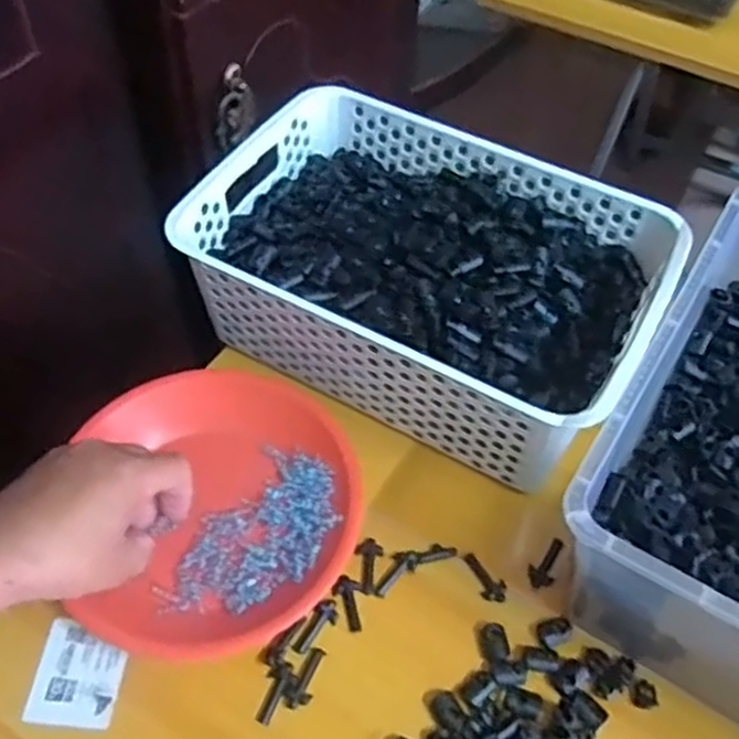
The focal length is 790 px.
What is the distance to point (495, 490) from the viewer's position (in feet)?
1.749

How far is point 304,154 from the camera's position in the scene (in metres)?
0.628

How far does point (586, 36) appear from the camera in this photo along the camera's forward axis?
101.2cm

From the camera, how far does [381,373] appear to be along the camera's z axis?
0.506m

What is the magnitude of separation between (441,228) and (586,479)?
0.778ft

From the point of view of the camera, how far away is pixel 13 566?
0.390 metres

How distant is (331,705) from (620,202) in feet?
1.271

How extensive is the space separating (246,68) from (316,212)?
153 millimetres

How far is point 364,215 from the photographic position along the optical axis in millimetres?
564

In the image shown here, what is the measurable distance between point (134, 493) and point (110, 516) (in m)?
0.019

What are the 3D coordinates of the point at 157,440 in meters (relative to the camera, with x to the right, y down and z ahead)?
(-0.142, 0.048, 0.529)

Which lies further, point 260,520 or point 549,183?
point 549,183

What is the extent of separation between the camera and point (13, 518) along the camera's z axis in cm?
39.9

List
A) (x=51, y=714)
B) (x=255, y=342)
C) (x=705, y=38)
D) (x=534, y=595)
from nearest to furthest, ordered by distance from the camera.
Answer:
(x=51, y=714)
(x=534, y=595)
(x=255, y=342)
(x=705, y=38)

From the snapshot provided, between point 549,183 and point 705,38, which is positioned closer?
point 549,183

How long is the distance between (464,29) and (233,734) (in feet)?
5.252

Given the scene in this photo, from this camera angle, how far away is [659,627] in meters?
0.469

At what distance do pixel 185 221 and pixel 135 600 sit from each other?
246mm

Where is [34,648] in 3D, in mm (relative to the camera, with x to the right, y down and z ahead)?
(-195, 162, 459)

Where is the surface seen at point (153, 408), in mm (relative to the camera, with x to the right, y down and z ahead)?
(-146, 27, 535)

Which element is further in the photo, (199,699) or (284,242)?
(284,242)

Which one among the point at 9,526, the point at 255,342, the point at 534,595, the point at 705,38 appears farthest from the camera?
the point at 705,38

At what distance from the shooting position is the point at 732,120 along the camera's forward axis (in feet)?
5.117
